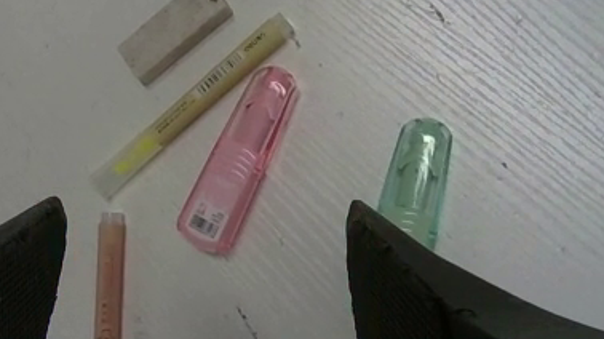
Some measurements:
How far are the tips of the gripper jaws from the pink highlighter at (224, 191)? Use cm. 12.2
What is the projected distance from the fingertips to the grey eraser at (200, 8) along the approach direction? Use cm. 14.7
